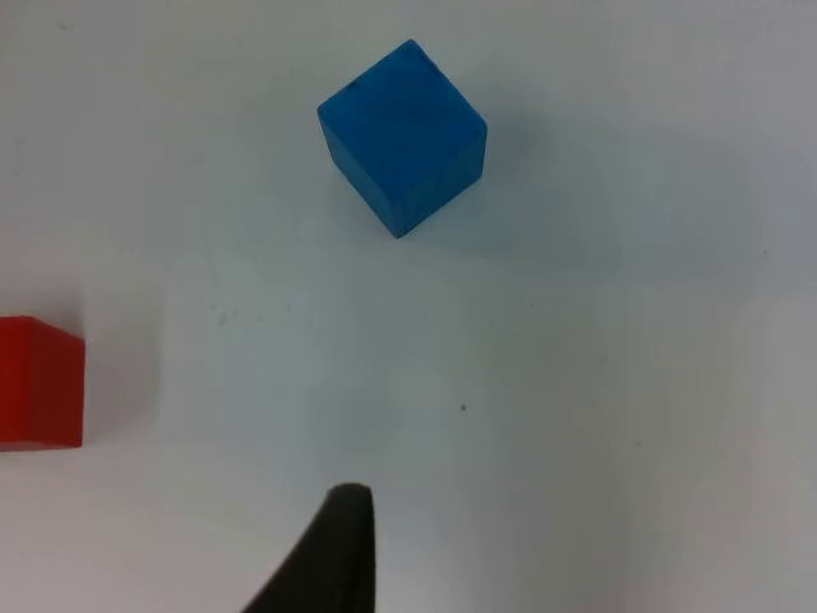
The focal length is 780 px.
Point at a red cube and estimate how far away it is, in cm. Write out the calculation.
Position in the image: (38, 383)
Edge pixels: (42, 321), (42, 448)
Size in pixels = 448 - 321 = 127 px
True size: about 5.0 cm
Distance = focal length * true size / size in pixels = 780 * 5.0 / 127 = 30.7 cm
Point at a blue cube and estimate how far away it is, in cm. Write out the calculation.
Position in the image: (402, 134)
Edge pixels: (360, 76), (452, 198)
Size in pixels = sqrt((452 - 360)^2 + (198 - 76)^2) = 153 px
True size: about 6.6 cm
Distance = focal length * true size / size in pixels = 780 * 6.6 / 153 = 33.6 cm
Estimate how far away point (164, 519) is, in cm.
32.7
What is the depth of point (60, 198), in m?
0.363
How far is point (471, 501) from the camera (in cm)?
32.4
